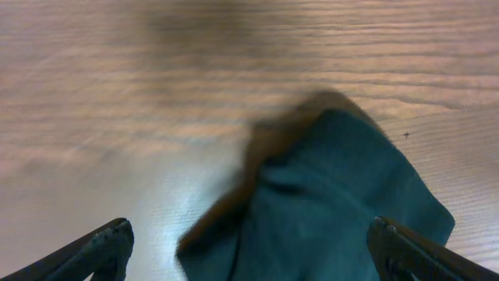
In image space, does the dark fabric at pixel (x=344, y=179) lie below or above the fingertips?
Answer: The dark fabric at pixel (x=344, y=179) appears above the fingertips in the shot.
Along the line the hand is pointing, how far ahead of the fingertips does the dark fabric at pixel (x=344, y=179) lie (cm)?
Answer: 9.2 cm.
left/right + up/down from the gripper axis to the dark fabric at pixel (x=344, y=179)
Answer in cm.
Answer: Shift 7.2 cm right and 4.1 cm down.
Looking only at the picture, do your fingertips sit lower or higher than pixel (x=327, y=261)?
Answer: In the picture, the fingertips appear higher than pixel (x=327, y=261).
